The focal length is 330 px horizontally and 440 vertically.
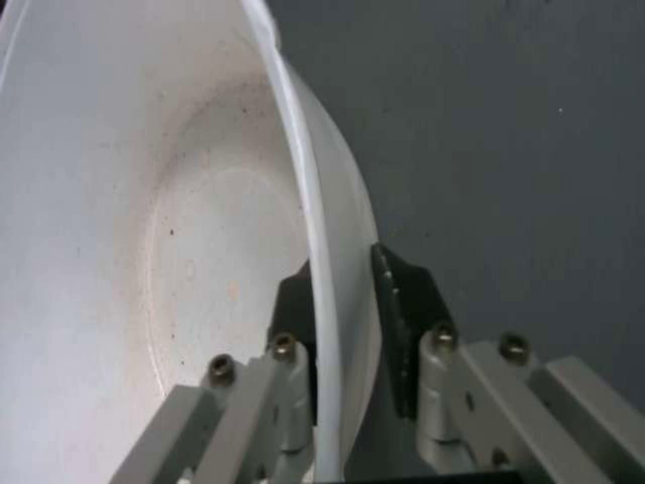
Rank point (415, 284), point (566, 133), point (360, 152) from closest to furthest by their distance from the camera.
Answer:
point (415, 284)
point (566, 133)
point (360, 152)

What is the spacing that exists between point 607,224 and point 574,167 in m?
0.023

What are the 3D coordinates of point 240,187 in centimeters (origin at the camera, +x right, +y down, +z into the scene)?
(-5.0, -2.6, 20.2)

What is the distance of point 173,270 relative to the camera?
0.220m

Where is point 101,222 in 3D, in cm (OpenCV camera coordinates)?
(-14.9, -1.1, 22.0)

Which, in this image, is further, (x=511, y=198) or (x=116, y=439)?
(x=116, y=439)

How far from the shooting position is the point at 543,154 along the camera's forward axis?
0.504 feet

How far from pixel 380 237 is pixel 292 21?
0.113 meters

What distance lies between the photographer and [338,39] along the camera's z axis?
191 mm

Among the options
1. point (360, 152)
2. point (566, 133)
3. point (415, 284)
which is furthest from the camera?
point (360, 152)

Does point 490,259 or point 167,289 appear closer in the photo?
point 490,259

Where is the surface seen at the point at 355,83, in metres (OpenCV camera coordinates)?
(0.019, -0.069, 0.188)

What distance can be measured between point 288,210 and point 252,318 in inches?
2.19

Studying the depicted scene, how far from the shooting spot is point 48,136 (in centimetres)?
19.1

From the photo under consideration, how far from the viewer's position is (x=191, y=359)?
0.218 metres

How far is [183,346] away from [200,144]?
0.332ft

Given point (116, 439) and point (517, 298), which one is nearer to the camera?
point (517, 298)

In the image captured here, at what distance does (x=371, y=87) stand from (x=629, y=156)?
0.120 m

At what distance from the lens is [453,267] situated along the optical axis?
0.177 metres

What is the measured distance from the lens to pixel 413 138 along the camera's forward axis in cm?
17.7

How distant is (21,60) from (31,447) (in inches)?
6.62

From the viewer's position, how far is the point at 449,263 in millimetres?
177

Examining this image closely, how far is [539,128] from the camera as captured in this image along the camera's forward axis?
15.3 centimetres
